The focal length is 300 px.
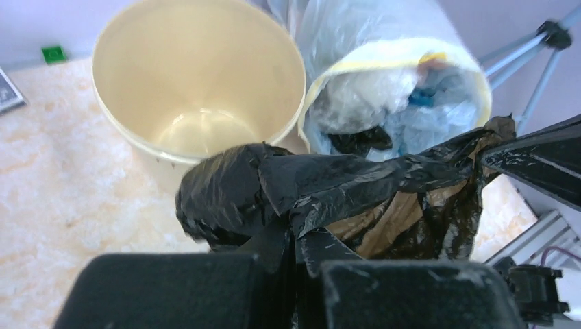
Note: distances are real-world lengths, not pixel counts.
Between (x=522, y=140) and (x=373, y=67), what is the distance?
0.684 feet

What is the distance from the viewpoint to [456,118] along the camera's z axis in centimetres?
46.6

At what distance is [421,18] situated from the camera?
427 millimetres

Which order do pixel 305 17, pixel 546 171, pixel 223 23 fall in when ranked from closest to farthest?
pixel 546 171 → pixel 223 23 → pixel 305 17

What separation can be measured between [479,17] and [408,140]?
42.8cm

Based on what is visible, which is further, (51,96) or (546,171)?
(51,96)

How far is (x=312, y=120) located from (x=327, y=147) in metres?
0.054

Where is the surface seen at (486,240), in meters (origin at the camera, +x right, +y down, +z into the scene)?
(0.411, 0.162, 0.629)

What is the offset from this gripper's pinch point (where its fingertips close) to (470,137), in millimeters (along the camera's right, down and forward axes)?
(151, -43, 104)

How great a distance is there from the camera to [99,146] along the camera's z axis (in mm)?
509

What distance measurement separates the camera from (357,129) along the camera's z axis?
494 mm

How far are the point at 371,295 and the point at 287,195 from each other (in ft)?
0.310

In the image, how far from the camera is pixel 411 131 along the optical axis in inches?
19.98

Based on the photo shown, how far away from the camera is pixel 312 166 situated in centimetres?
14.0

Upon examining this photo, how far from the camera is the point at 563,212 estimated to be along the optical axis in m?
0.699

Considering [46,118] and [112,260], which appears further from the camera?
[46,118]

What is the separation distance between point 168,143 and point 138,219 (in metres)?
0.144

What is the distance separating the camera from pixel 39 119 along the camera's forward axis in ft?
1.647

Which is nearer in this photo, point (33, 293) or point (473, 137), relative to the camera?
point (473, 137)

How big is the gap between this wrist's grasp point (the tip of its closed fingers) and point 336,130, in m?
0.375

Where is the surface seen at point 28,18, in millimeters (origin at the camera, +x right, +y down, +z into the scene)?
(-450, -245, 495)

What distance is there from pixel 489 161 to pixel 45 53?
0.730 m

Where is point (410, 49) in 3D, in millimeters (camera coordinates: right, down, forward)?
(149, -149, 381)

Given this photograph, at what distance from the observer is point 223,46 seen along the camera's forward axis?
1.459 feet

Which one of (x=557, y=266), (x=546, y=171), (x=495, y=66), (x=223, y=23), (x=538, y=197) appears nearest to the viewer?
(x=546, y=171)

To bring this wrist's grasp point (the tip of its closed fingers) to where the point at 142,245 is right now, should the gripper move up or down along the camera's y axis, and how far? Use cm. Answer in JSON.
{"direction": "down", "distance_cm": 11.0}

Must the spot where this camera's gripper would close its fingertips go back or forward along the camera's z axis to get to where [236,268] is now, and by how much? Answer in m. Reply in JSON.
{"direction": "back", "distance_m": 0.116}
